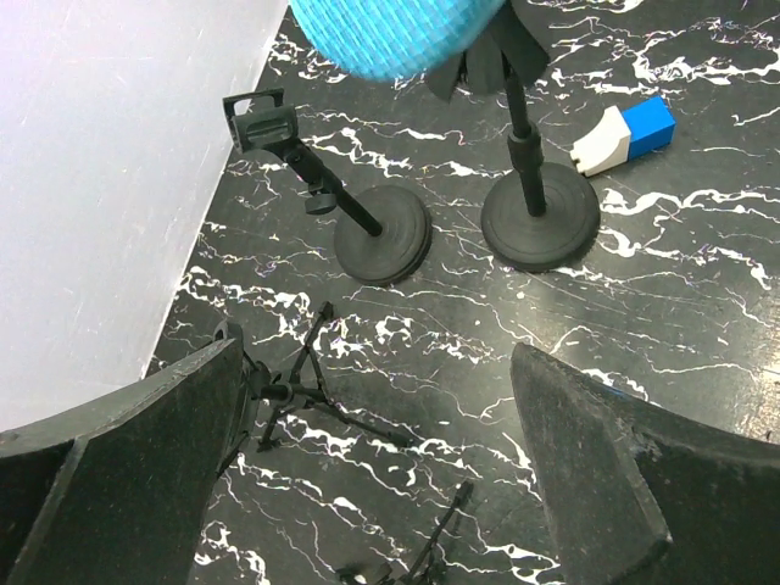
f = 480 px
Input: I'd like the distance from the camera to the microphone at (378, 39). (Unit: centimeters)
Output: Roughly 9.4 centimeters.
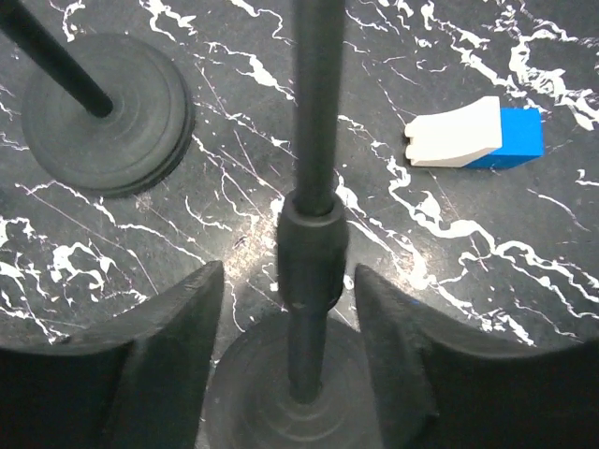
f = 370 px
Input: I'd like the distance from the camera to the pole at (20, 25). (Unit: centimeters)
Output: Roughly 15.8 centimeters.
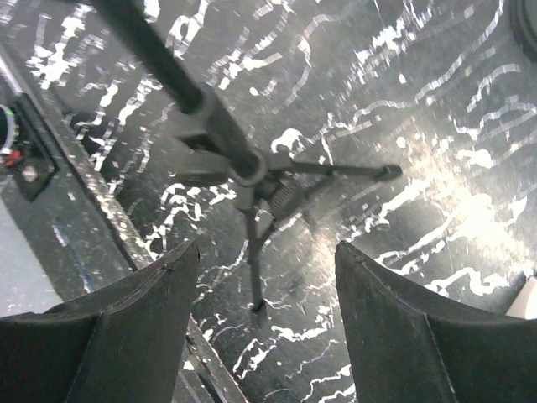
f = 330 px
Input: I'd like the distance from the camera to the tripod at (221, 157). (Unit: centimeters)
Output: Roughly 12.7 centimeters.
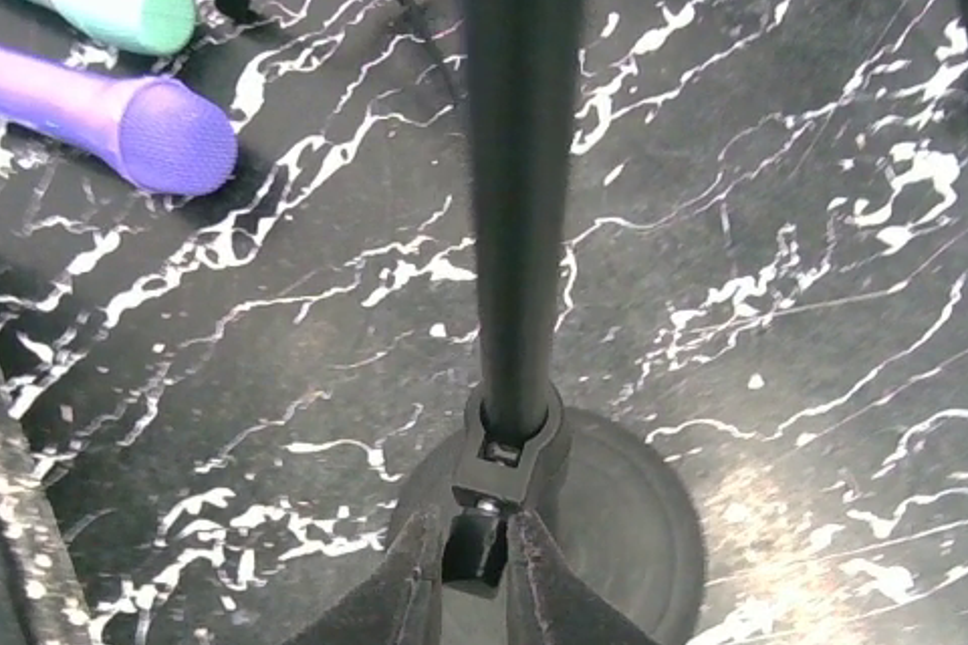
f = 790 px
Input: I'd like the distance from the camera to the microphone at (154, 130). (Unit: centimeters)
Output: Roughly 32.9 centimeters.
